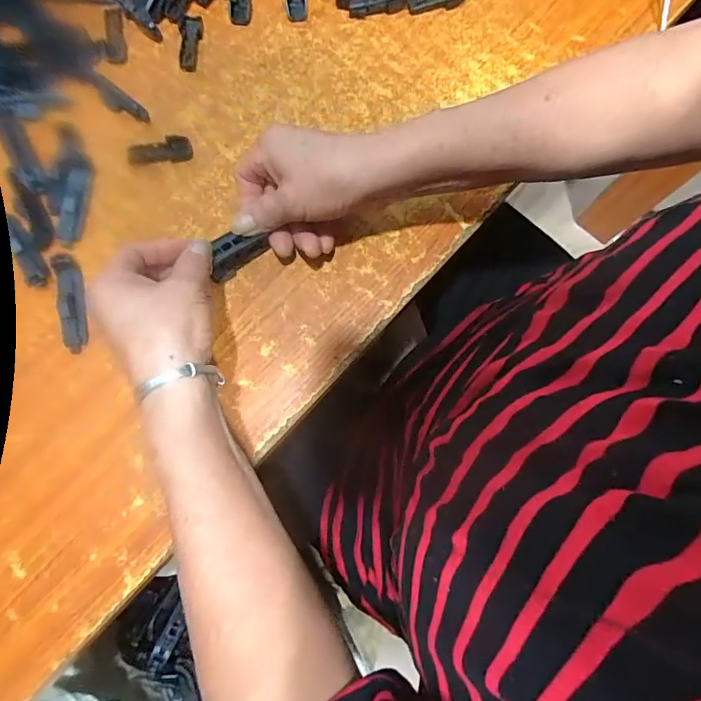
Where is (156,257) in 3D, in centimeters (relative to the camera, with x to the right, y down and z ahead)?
(-13.7, -6.5, 33.3)

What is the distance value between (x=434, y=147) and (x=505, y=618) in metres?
0.250

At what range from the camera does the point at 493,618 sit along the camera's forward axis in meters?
0.166

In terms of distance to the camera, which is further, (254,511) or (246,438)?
(246,438)

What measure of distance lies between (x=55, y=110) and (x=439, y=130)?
0.332 metres

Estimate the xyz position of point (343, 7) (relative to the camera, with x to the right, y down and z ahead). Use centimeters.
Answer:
(-0.7, -30.7, 42.2)

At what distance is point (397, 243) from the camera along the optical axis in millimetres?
380

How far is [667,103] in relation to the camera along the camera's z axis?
26.4 centimetres

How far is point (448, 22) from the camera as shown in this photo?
0.422m

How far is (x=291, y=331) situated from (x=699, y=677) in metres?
0.300

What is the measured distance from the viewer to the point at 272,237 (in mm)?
360

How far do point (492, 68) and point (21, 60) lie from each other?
1.337 feet

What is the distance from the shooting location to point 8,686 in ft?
1.045

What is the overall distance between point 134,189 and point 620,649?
42.4 centimetres

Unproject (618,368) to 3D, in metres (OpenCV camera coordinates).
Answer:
(0.114, 0.008, 0.201)

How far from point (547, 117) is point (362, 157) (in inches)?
4.37

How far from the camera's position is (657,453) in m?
0.156

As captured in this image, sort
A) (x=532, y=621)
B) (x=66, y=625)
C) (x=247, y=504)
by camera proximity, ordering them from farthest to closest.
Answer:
(x=66, y=625), (x=247, y=504), (x=532, y=621)

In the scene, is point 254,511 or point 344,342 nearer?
point 254,511

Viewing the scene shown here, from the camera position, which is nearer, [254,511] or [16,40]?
[254,511]

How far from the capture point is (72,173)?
0.387m

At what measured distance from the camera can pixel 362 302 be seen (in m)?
0.371

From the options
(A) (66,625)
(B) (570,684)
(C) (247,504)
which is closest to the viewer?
(B) (570,684)
